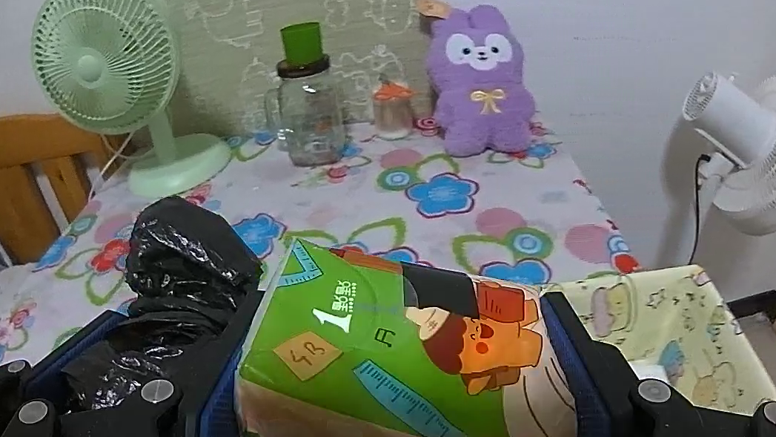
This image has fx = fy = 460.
Given a maximum jaw aperture of 4 in, is the purple plush toy too wide to be grasped between the jaws? (Y/N) Y
Which way along the image's horizontal axis does the purple plush toy need to go to meet the white fan? Reply with left or right. right
Tell me if the purple plush toy is up or down from the white fan in this photo. up
